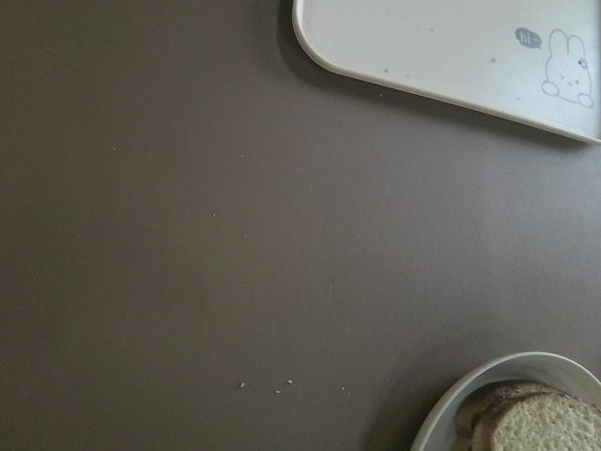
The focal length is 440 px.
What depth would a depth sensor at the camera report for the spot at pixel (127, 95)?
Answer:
~24.1cm
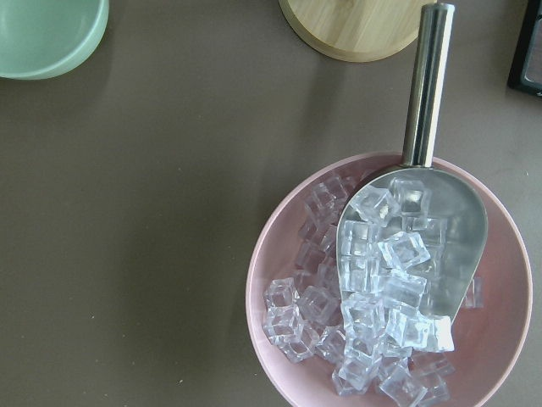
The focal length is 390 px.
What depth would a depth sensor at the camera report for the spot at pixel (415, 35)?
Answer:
~36.0cm
